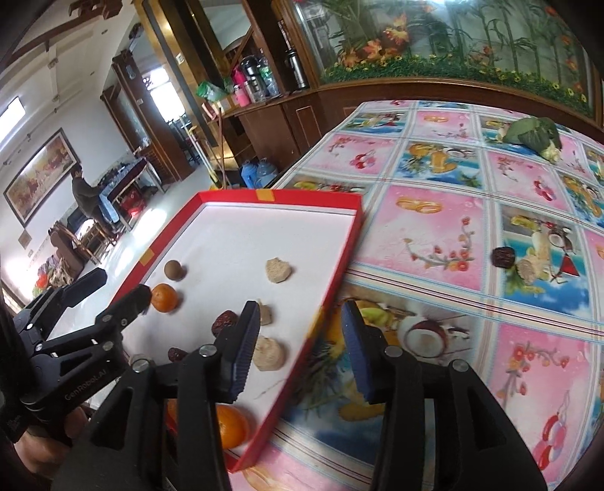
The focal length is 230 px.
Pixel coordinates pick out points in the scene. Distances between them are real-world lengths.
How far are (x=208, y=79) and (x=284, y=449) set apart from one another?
2.27 m

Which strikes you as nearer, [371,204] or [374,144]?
[371,204]

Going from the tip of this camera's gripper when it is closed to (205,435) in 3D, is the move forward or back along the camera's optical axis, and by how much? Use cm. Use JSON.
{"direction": "back", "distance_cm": 8.8}

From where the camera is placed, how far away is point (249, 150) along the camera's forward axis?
2.06m

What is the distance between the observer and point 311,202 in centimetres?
26.0

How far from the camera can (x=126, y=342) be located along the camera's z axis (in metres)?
0.21

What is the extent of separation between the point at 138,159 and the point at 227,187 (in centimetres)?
217.0

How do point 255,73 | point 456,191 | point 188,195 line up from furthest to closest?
1. point 188,195
2. point 255,73
3. point 456,191

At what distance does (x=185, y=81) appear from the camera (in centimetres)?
147.2

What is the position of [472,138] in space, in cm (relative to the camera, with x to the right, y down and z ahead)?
(31.2, -19.9, 29.7)

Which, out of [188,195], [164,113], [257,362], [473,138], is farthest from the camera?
[164,113]

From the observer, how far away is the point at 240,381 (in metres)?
0.07

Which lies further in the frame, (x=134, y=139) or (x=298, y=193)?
(x=134, y=139)

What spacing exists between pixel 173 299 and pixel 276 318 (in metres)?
0.12

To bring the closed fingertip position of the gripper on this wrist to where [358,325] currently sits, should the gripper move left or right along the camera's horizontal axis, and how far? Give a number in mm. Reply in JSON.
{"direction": "right", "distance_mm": 24}

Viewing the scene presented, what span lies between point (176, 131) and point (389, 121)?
12.666 feet

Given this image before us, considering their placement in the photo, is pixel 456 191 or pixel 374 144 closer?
pixel 456 191

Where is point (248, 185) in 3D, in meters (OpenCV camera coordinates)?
(-0.390, -0.486, 1.707)

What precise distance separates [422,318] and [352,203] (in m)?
0.13

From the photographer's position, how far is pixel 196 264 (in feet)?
0.87

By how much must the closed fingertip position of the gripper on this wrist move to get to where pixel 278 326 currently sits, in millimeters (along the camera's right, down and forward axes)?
(-18, 27, 55)

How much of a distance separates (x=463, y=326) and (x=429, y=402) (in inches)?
2.50

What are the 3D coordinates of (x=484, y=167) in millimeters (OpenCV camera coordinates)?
(265, -117, 239)

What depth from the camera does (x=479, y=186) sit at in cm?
21.9

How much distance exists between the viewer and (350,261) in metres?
0.21

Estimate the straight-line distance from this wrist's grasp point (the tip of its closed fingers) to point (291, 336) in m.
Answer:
0.06

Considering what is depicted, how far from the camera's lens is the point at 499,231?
17.1 centimetres
